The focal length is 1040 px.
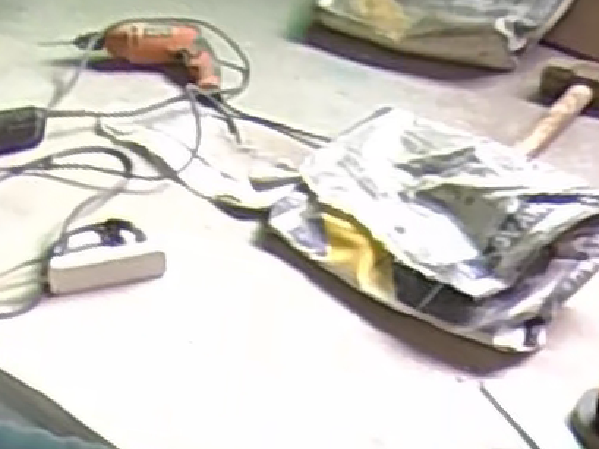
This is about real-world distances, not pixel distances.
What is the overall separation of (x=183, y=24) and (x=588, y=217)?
83.5cm

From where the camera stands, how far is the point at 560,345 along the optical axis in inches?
46.91

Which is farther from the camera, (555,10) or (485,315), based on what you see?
(555,10)

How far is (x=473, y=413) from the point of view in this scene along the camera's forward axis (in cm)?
112.5

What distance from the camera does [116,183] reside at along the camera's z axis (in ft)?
4.89

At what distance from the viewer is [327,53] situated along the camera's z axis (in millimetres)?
1830

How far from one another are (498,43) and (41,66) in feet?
2.57

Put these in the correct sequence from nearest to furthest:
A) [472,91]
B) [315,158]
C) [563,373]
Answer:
[563,373], [315,158], [472,91]

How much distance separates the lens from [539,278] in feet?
3.87

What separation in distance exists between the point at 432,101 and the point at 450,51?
3.93 inches

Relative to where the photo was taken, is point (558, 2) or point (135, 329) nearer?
point (135, 329)

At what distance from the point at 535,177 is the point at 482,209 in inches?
2.87

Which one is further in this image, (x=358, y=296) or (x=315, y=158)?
(x=315, y=158)

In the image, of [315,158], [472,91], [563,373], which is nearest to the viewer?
[563,373]

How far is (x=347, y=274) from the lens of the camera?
50.03 inches

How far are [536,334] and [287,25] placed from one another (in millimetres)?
999

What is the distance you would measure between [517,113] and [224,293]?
1.926 feet

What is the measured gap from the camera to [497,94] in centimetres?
166.6

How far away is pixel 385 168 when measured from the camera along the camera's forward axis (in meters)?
1.42

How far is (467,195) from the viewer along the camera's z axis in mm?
1289

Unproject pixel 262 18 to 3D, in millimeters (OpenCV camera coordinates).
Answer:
(-72, -409, 2054)

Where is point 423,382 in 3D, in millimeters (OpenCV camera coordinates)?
(136, 174, 1167)

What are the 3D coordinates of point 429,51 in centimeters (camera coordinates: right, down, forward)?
(21.6, -28.7, 174.0)
